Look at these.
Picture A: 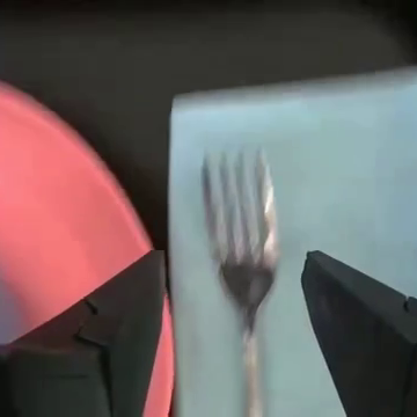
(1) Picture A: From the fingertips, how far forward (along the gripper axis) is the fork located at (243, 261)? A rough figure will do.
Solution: 5 centimeters
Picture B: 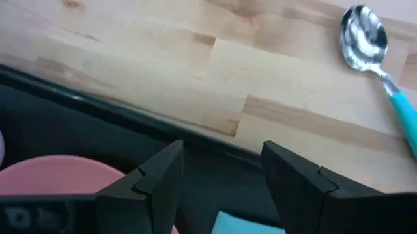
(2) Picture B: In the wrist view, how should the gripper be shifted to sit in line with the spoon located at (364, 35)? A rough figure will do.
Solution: 12 centimeters to the right, then 6 centimeters up
